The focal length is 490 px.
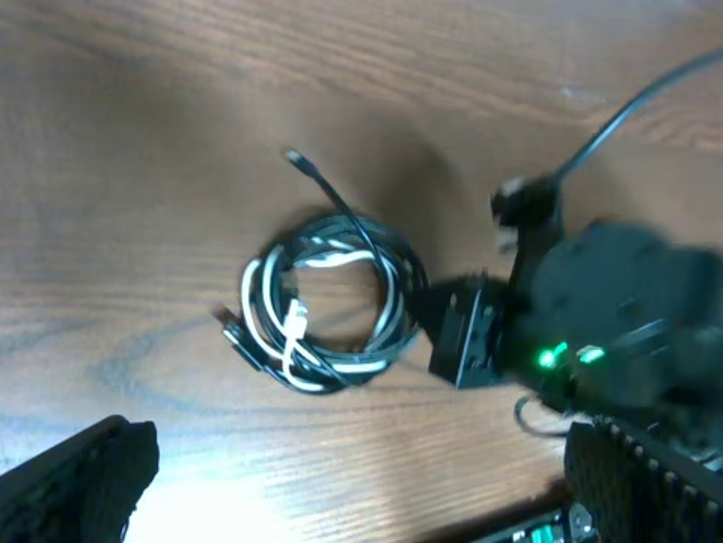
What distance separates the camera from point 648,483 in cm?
8.0

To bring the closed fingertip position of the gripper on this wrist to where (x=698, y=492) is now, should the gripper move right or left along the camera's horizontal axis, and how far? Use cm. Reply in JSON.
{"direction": "right", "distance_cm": 4.8}

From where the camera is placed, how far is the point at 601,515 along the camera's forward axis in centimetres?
9.6

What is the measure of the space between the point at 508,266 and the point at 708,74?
539mm

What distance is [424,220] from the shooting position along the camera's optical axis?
44.8cm

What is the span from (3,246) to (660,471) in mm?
349

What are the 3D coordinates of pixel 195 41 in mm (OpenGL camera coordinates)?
(-126, 175, -371)

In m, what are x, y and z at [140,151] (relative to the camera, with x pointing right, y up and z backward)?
(-0.154, 0.084, -0.343)

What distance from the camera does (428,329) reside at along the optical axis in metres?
0.346

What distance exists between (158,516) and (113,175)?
0.228 m

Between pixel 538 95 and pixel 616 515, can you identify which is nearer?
pixel 616 515

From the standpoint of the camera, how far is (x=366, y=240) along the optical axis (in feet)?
1.310

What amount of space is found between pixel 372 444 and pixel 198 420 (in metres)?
0.140

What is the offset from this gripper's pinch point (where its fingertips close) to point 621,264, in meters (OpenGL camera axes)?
(0.100, 0.036, -0.091)

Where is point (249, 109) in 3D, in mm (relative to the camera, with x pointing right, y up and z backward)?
(-88, 127, -384)

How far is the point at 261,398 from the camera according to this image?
1.177ft

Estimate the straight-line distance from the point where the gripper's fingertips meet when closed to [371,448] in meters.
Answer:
0.318

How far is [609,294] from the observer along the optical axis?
185mm

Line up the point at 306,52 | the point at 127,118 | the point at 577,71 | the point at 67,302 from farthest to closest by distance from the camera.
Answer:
the point at 577,71
the point at 306,52
the point at 127,118
the point at 67,302

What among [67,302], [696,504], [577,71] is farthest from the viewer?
[577,71]

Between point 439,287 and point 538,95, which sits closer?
point 439,287

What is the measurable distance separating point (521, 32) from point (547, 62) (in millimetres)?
46

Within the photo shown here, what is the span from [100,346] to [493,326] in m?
0.248

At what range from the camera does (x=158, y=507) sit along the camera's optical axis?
31.8cm

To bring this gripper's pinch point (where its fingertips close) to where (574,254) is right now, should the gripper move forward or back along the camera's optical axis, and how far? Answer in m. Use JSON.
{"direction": "forward", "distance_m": 0.107}

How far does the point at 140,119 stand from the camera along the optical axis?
13.59 inches

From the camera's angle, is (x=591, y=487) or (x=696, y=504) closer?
(x=696, y=504)
